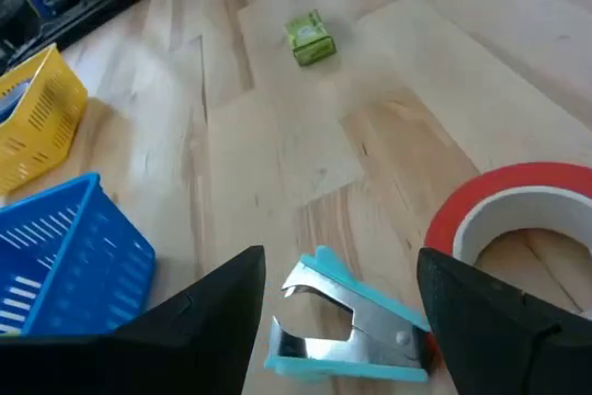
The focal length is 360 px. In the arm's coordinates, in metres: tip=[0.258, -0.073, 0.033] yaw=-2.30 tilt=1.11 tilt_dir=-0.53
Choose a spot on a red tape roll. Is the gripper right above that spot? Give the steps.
Red tape roll: pixel (536, 237)
Spot straight below the gripper: (367, 303)
Gap right in the picture ≈ 0.066 m
Gap up in the picture ≈ 0.023 m
Picture right, in the arm's axes = (cos(yaw), sin(yaw)) = (cos(-2.30), sin(-2.30)) = (-0.666, -0.746)
Picture up, in the arm's axes = (-sin(yaw), cos(yaw)) = (0.746, -0.666)
Move = gap right × picture right + gap up × picture up = 0.066 × (-0.666, -0.746) + 0.023 × (0.746, -0.666) = (-0.027, -0.065) m
New position = tip + move = (0.258, -0.073) + (-0.027, -0.065) = (0.231, -0.138) m
Length of the move = √((-0.027)² + (-0.065)²) = 0.070 m
Lined up (within 0.02 m)? 0.070 ≥ 0.02, so no
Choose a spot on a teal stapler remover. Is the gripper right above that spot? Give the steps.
Teal stapler remover: pixel (384, 336)
Spot straight below the gripper: (367, 303)
Gap right in the picture ≈ 0.004 m
Gap up in the picture ≈ -0.010 m
Picture right, in the arm's axes = (cos(yaw), sin(yaw)) = (cos(-2.30), sin(-2.30)) = (-0.666, -0.746)
Picture up, in the arm's axes = (-sin(yaw), cos(yaw)) = (0.746, -0.666)
Move = gap right × picture right + gap up × picture up = 0.004 × (-0.666, -0.746) + (-0.010) × (0.746, -0.666) = (-0.010, 0.004) m
New position = tip + move = (0.258, -0.073) + (-0.010, 0.004) = (0.248, -0.069) m
Length of the move = √((-0.010)² + 0.004²) = 0.011 m
Lined up (within 0.02 m)? 0.011 < 0.02, so yes
